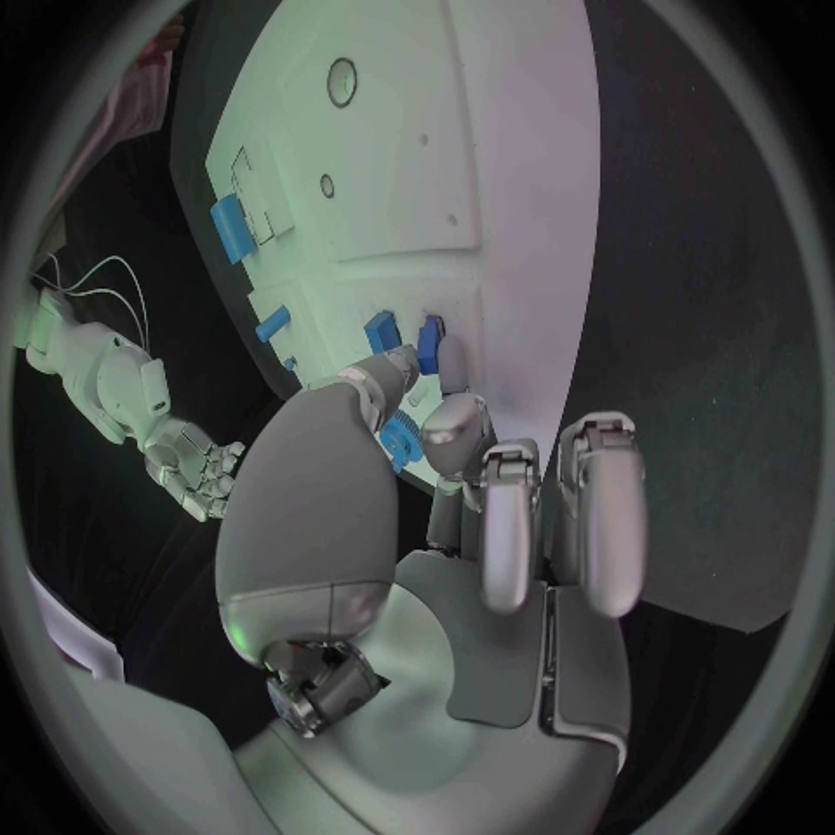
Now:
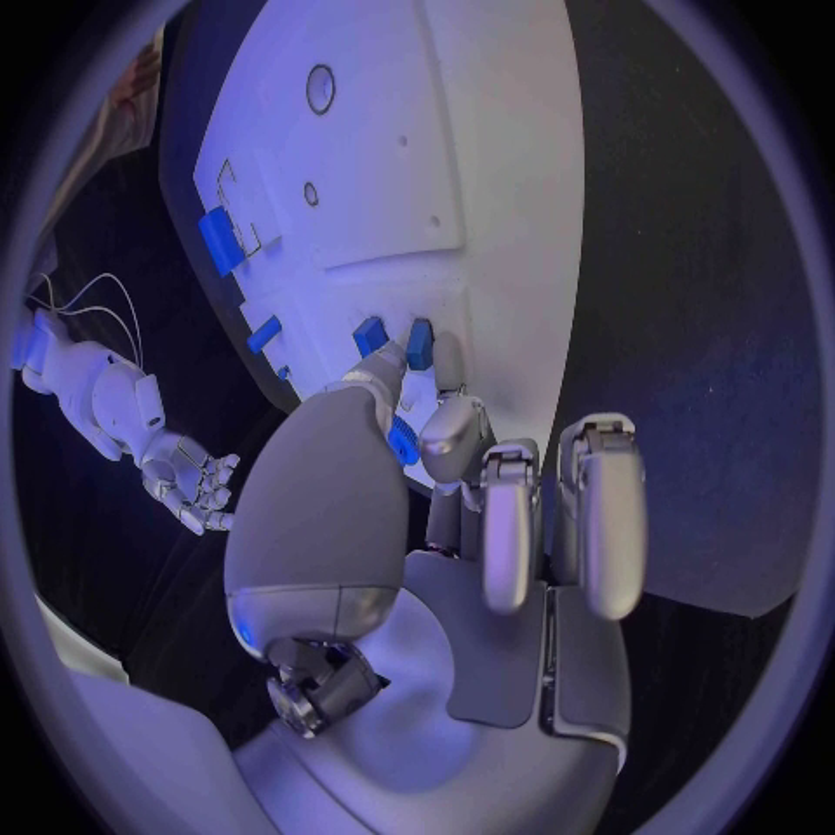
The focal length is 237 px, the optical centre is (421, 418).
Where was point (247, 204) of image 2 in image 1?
[261, 193]
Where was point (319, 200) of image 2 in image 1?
[335, 193]
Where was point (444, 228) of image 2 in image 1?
[461, 227]
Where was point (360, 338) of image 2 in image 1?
[372, 331]
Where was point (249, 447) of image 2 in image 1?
[249, 437]
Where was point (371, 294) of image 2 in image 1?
[384, 289]
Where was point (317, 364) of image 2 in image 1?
[325, 356]
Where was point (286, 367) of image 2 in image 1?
[292, 358]
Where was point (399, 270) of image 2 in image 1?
[413, 266]
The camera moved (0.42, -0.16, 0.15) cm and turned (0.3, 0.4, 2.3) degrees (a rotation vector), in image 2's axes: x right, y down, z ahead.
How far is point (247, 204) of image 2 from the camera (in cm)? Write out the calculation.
Same point in image 1: (261, 193)
Lens distortion: too large to triangulate
Estimated depth ≈ 12.7 cm
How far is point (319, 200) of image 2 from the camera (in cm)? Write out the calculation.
Same point in image 1: (335, 193)
Lens distortion: too large to triangulate
Estimated depth ≈ 10.9 cm
